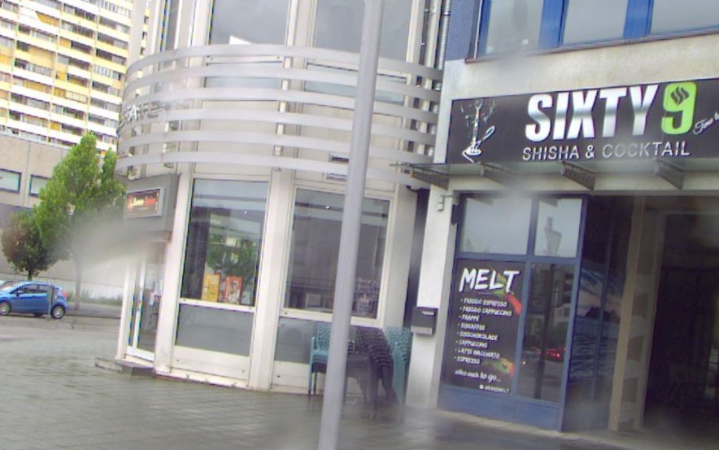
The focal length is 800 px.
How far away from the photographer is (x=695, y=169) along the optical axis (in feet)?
32.4

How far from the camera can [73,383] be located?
11.1 meters

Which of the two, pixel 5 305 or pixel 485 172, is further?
pixel 5 305

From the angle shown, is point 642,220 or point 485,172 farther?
point 642,220

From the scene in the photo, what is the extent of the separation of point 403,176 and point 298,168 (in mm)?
1596

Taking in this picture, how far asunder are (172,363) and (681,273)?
47.7ft

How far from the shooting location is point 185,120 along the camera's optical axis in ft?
41.9

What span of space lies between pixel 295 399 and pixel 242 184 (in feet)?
11.1

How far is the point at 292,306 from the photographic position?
40.6 feet

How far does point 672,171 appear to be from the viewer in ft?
32.8

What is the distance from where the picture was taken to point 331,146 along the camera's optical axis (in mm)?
12132

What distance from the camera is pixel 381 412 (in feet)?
36.2

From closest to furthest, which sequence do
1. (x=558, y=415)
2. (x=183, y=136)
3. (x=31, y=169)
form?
(x=558, y=415)
(x=183, y=136)
(x=31, y=169)

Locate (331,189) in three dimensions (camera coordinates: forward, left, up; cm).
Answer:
(1264, 44, 53)

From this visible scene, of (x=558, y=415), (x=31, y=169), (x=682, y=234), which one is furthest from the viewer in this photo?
(x=31, y=169)

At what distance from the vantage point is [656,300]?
1271 centimetres

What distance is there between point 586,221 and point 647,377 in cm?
333

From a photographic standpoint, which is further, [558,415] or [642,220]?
[642,220]

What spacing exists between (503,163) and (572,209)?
1.09 meters

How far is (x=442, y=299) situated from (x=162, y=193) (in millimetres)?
4920

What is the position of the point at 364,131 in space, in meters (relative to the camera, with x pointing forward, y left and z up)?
(5.72, -0.03, 0.62)

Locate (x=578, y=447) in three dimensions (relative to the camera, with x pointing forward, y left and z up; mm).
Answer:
(9432, -2591, -2536)

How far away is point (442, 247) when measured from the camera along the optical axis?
11789 millimetres
